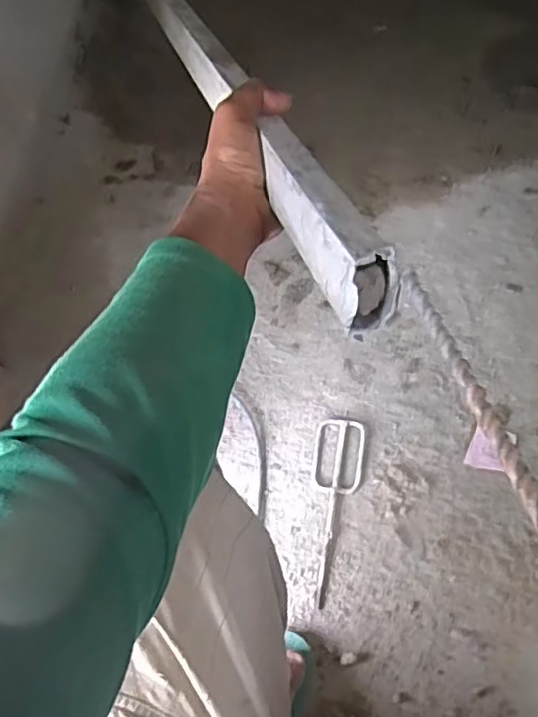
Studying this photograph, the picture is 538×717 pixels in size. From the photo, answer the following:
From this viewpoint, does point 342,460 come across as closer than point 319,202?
No

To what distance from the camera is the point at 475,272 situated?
0.982 m

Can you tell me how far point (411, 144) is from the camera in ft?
3.714

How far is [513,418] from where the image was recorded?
84.5cm

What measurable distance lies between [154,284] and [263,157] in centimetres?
15.7

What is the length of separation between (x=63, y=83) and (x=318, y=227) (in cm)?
99.6

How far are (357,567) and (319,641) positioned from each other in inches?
3.76

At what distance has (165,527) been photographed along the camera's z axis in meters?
0.298

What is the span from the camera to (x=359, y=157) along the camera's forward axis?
111.5cm

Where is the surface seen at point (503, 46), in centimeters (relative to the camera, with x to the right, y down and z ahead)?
(44.8, -59.4, 123.8)

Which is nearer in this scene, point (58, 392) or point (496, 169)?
point (58, 392)

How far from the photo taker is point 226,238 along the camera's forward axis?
44.4 centimetres

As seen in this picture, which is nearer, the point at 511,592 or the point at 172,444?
the point at 172,444

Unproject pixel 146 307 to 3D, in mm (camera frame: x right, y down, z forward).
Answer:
(-69, -29, 366)

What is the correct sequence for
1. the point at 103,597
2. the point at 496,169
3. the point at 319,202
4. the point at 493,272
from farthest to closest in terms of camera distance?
the point at 496,169 → the point at 493,272 → the point at 319,202 → the point at 103,597

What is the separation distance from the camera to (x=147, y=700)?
352mm

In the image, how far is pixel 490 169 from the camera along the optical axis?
42.78 inches

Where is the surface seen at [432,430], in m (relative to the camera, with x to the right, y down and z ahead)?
(0.219, 0.097, 0.853)

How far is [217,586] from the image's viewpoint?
379mm

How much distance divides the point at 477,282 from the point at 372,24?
26.19 inches

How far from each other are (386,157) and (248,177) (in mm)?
707

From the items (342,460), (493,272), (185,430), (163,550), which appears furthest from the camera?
(493,272)

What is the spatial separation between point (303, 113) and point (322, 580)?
2.657 feet
